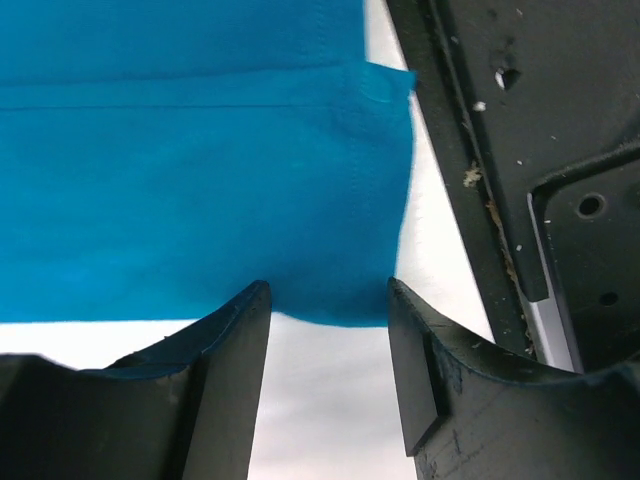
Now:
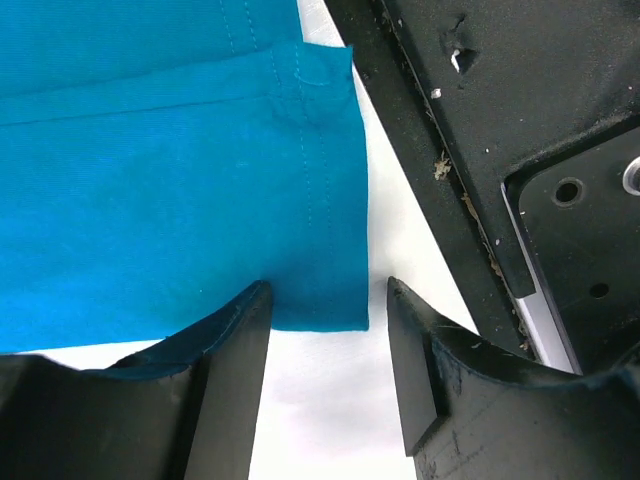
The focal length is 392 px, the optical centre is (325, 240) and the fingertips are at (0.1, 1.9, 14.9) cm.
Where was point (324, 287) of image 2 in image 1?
[350, 285]
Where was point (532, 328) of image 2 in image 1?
[541, 331]
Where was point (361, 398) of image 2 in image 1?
[367, 391]
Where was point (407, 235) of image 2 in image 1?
[436, 237]
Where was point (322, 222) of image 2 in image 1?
[360, 224]
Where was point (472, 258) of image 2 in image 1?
[490, 263]
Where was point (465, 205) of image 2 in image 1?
[489, 212]
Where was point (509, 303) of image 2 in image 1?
[519, 308]
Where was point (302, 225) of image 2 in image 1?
[341, 226]
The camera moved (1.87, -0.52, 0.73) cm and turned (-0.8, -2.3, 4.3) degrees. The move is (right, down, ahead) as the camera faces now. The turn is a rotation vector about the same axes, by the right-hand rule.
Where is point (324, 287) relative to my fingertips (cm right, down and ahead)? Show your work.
Match in image 1: (350, 285)
Lens distortion: small
Without the rotation = (350, 285) rotated by (0.8, 2.3, -4.3) degrees = (369, 277)
Disparity in x = 369 - 324 = 45 px
Pixels from centre = 369 - 325 = 44 px
Depth = (focal length * move right - pixels from centre * move ahead) / disparity = (392 * 1.87 - 44 * 0.73) / 45 = (733.04 - 32.12) / 45 = 700.92 / 45 = 15.6 cm
Right of the camera = (x - centre x) * depth / focal length = (324 - 325) * 15.6 / 392 = 0.0 cm
Down from the camera = (y - centre y) * depth / focal length = (287 - 240) * 15.6 / 392 = 1.9 cm
Offset = (right, down, depth) - fingertips = (0.0, 1.9, 15.6) - (0.1, 1.9, 14.9) = (-0.1, 0.0, 0.7) cm
If I closed now, would that point be between the fingertips? yes
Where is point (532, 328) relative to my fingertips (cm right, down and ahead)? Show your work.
Match in image 1: (541, 331)
Lens distortion: small
Without the rotation = (541, 331) rotated by (0.8, 2.3, -4.3) degrees = (568, 310)
Disparity in x = 568 - 532 = 36 px
Pixels from centre = 568 - 325 = 243 px
Depth = (focal length * move right - pixels from centre * move ahead) / disparity = (392 * 1.87 - 243 * 0.73) / 36 = (733.04 - 177.39) / 36 = 555.65 / 36 = 15.4 cm
Right of the camera = (x - centre x) * depth / focal length = (532 - 325) * 15.4 / 392 = 8.1 cm
Down from the camera = (y - centre y) * depth / focal length = (328 - 240) * 15.4 / 392 = 3.5 cm
Offset = (right, down, depth) - fingertips = (8.1, 3.5, 15.4) - (0.1, 1.9, 14.9) = (8.0, 1.6, 0.5) cm
If I closed now, would that point be between the fingertips? no
